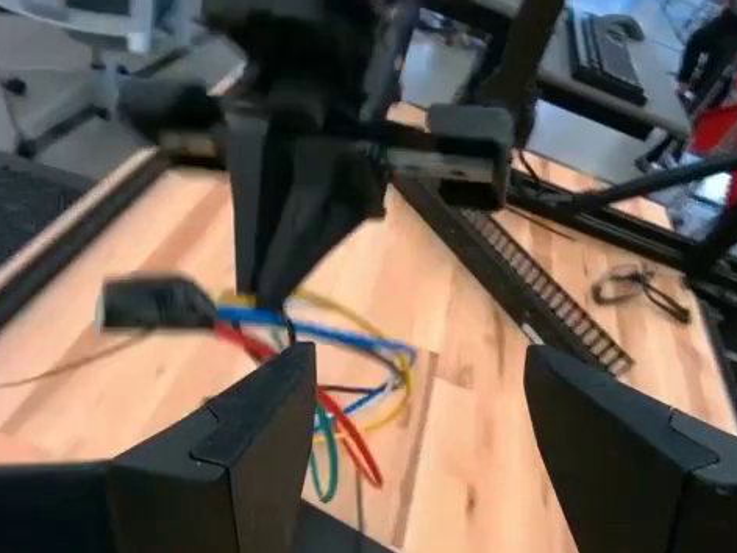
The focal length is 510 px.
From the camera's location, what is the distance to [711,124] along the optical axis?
93.69 inches

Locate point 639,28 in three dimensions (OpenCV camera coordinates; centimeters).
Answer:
(71.4, -65.2, 130.5)

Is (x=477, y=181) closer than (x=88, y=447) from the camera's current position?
Yes

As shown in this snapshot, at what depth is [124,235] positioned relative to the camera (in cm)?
52.1

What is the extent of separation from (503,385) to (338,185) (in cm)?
36.3

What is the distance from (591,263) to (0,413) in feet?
2.234

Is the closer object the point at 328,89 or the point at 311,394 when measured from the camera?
the point at 311,394

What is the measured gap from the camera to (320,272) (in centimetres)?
55.7

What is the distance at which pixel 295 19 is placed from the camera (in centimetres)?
20.0

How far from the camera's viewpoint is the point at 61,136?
1.728 metres

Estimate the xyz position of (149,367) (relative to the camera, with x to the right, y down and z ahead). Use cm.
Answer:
(-18.5, 7.7, 43.2)

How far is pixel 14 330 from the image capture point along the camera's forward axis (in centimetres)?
42.3

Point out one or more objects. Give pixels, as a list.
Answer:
- cables [250, 316]

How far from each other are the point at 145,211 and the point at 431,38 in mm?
3123

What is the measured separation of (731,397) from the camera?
597mm

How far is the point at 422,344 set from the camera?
0.527 metres

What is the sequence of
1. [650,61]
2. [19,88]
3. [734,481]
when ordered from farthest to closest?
[19,88] > [650,61] > [734,481]

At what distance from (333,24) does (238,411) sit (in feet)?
0.589
